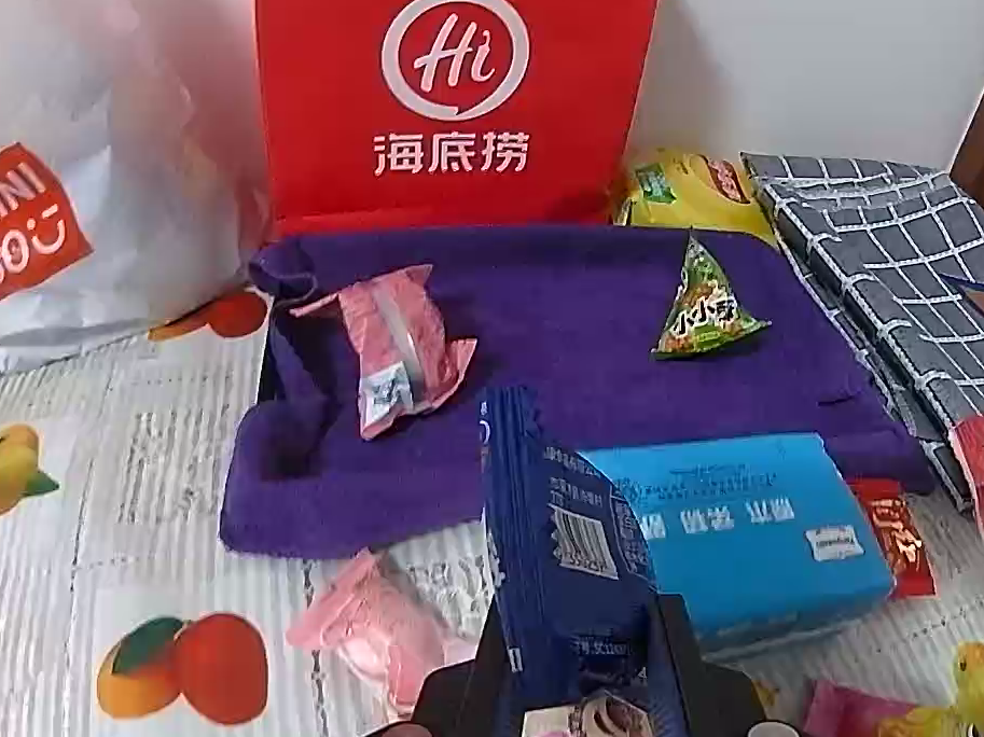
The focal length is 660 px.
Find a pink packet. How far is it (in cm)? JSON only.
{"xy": [407, 365], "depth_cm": 31.5}
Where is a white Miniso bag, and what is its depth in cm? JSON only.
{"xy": [84, 156], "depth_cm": 24.5}
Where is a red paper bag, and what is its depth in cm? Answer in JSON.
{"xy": [448, 21], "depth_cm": 30.6}
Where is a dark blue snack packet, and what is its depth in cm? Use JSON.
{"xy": [569, 555], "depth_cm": 10.3}
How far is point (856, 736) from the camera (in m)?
0.232
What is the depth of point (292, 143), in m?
0.336
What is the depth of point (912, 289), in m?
0.471
